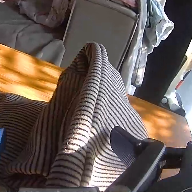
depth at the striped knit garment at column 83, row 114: 135 millimetres.
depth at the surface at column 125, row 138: 110 millimetres.
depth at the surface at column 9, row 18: 836 millimetres.
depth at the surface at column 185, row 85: 2525 millimetres.
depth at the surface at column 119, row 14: 694 millimetres.
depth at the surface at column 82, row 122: 130 millimetres.
